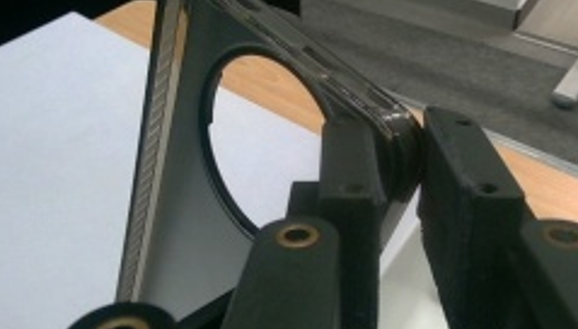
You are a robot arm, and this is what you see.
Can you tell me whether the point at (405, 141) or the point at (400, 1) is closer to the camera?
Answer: The point at (405, 141) is nearer.
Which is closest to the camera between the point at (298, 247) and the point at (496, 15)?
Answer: It looks like the point at (298, 247) is nearer.
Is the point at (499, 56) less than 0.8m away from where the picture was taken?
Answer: No.
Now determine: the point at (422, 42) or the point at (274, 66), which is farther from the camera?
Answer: The point at (422, 42) is further.
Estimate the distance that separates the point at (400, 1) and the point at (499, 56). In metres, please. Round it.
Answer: Close to 0.5m.
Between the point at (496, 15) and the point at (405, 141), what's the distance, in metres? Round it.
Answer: Just about 1.8m.
